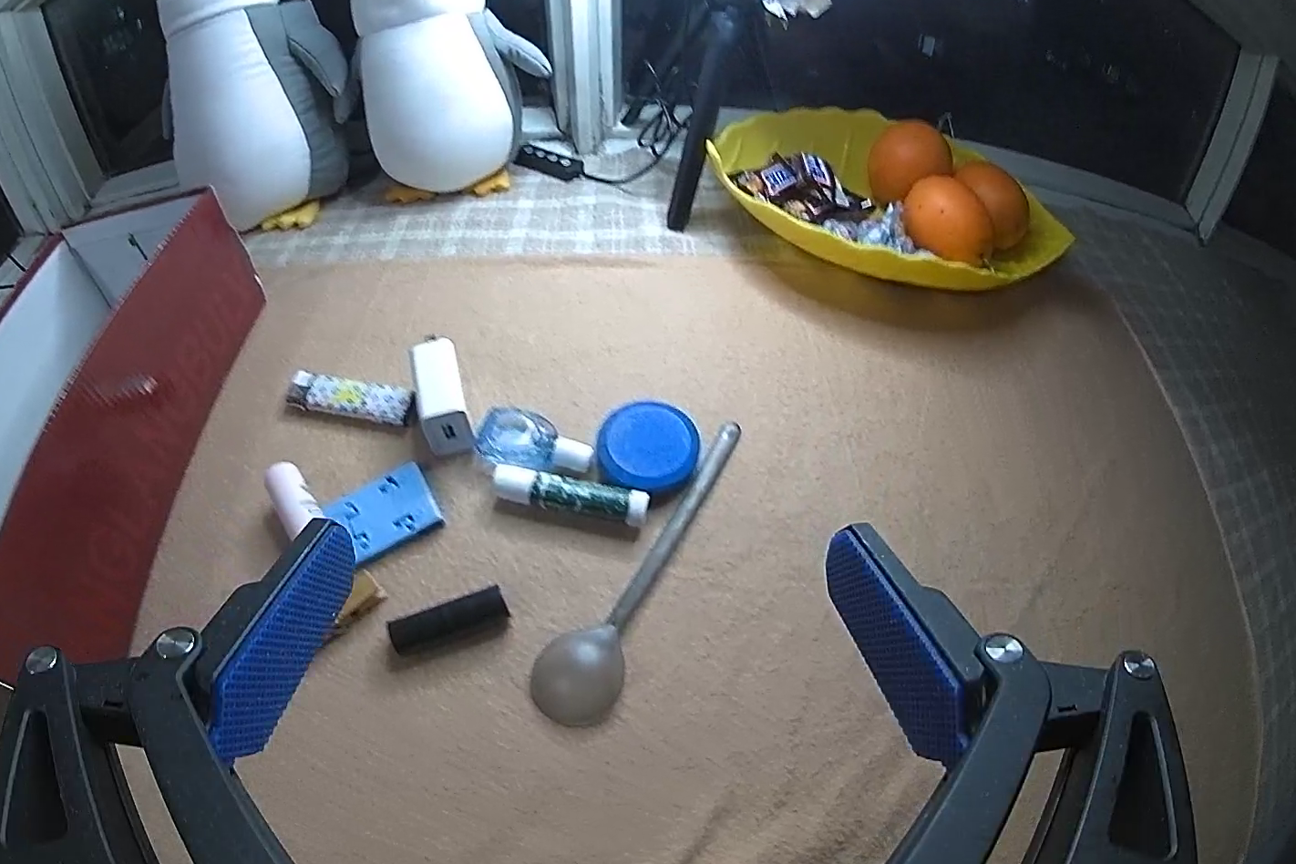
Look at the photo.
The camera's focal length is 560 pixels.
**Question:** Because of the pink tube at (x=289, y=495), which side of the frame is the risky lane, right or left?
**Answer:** Left.

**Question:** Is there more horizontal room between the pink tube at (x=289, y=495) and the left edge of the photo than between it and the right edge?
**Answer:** No.

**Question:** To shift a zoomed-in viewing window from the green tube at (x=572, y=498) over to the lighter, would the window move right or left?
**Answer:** Left.

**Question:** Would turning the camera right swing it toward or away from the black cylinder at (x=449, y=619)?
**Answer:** Away from.

